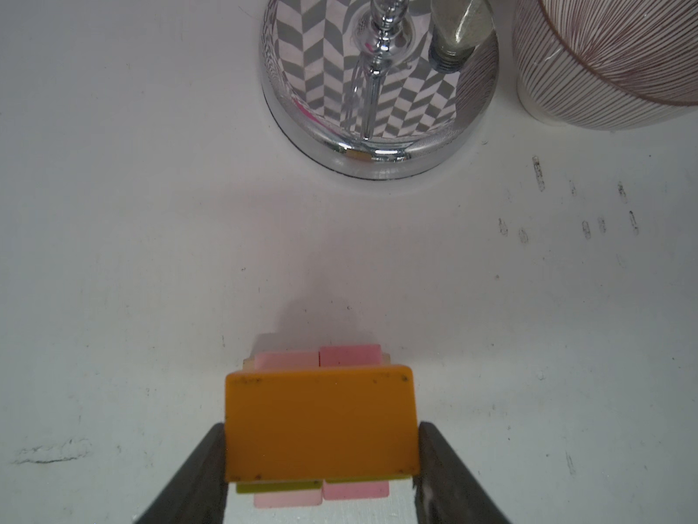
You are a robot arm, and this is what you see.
Of the two, the orange block near column 323, row 422 and the pink block near column 352, row 492, which is closest to the camera? Tell me briefly. It looks like the orange block is nearer.
Measure the orange block near column 323, row 422 for me, longest side. Tell me briefly. About 5.6 cm, I think.
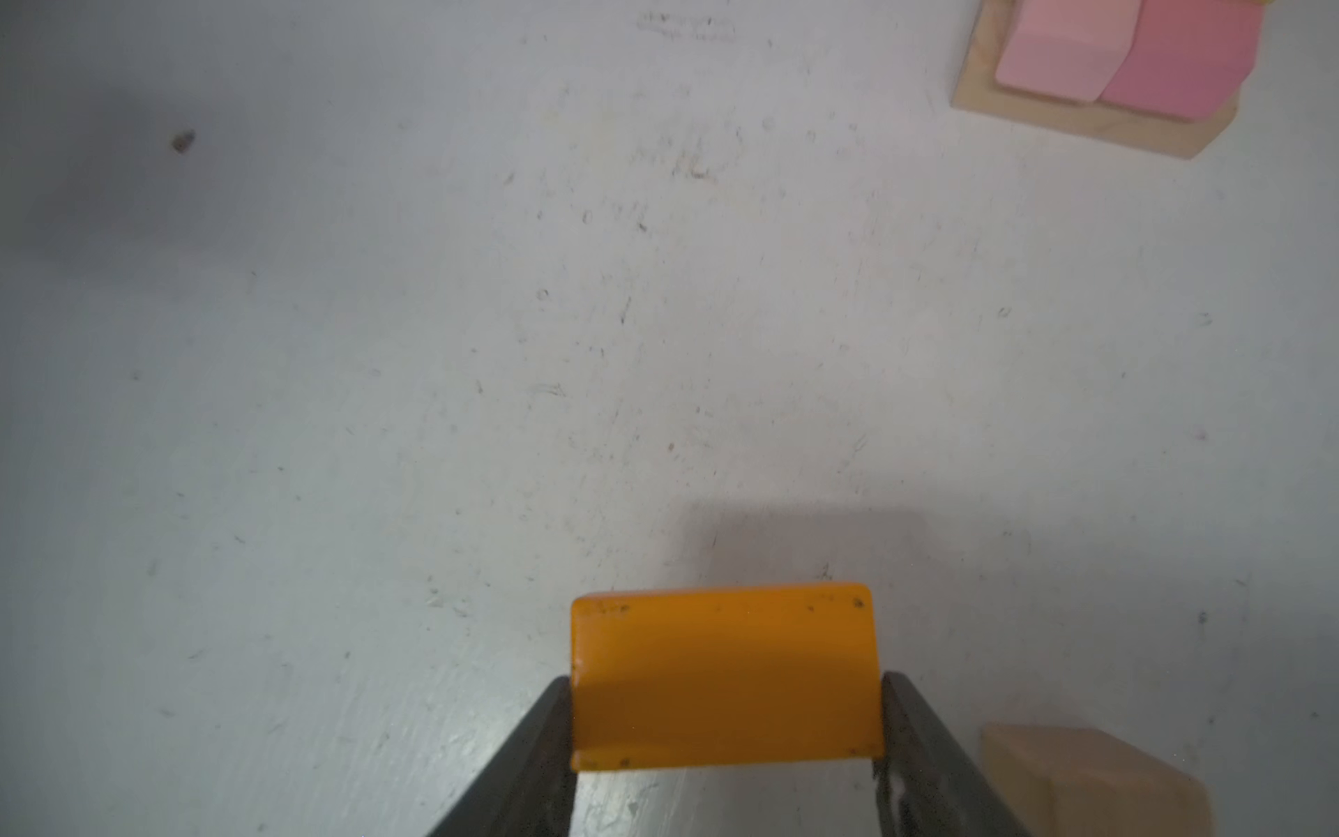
Of the two, the orange bar and the pink block near column 1188, row 65, which is closest to the camera? Tell me briefly. It looks like the orange bar is nearer.
Measure the orange bar for me, longest side. Tell me briefly. About 5.7 cm, I think.
